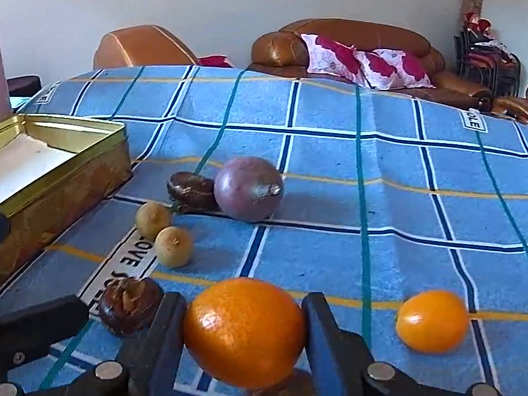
**Question:** What's the purple fruit at <248, 185>'s width?
1) 2 inches
2) 1 inch
**Answer:** 1)

**Question:** How far does the purple fruit at <248, 185> lie from the point of view of this shot?
1) 14 inches
2) 10 inches
**Answer:** 2)

**Question:** depth from camera for the blue checked cloth at <400, 201>
1) 12 inches
2) 4 inches
3) 7 inches
4) 19 inches
**Answer:** 1)

**Question:** Not the pixel distance, the real one: how far is the blue checked cloth at <400, 201> from the purple fruit at <248, 185>?
1) 10 inches
2) 3 inches
3) 6 inches
4) 17 inches
**Answer:** 3)

